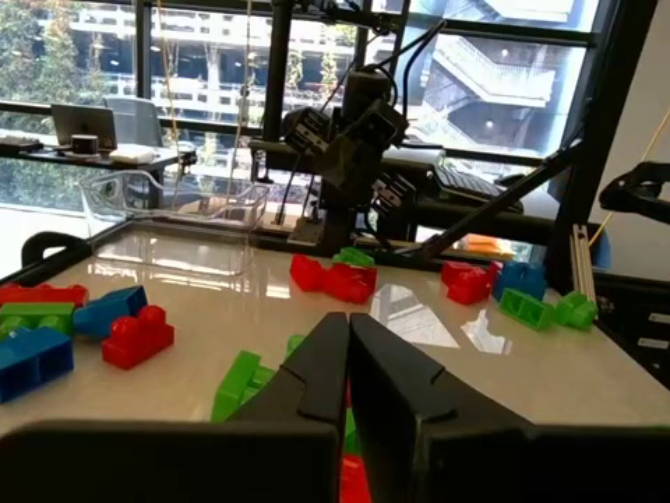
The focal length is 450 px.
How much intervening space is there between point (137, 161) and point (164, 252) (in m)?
1.419

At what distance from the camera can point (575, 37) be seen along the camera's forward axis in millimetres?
3388

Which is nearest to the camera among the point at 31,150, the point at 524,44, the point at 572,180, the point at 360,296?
the point at 360,296

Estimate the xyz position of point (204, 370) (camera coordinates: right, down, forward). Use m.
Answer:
(-0.121, 0.110, 0.407)

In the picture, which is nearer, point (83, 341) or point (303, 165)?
point (83, 341)

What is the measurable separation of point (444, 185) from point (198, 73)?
2.673 metres

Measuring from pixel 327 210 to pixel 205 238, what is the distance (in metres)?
0.215

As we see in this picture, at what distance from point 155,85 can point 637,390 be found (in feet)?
11.083

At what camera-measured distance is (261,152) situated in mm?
1136

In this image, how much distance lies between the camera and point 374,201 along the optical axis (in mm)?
642

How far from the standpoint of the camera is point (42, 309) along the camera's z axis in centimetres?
39.8

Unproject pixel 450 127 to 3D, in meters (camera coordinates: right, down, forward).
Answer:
(0.867, -0.942, 3.539)

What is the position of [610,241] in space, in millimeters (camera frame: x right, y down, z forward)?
(1946, -74, 3376)

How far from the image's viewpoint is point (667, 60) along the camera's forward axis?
2828 millimetres

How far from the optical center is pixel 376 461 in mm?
79

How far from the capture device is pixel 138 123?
257.7cm

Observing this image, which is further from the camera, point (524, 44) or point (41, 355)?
point (524, 44)

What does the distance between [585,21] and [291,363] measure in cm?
406.4

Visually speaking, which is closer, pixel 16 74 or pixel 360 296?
pixel 360 296

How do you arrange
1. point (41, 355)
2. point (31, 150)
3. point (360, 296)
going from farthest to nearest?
1. point (31, 150)
2. point (360, 296)
3. point (41, 355)

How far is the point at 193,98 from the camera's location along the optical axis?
3.207 meters

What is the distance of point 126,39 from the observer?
305.4cm

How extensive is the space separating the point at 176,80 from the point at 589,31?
9.740 feet
